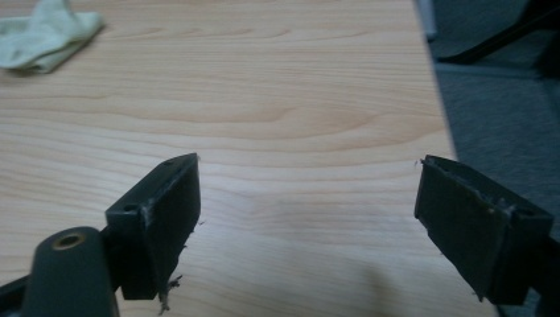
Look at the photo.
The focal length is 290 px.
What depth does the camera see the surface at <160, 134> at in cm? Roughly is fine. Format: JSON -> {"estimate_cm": 18}
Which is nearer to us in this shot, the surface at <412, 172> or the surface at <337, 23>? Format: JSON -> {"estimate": "surface at <412, 172>"}
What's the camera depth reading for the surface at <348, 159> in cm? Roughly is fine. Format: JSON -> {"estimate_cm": 16}
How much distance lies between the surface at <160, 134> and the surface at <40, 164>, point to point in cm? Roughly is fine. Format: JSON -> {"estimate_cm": 7}
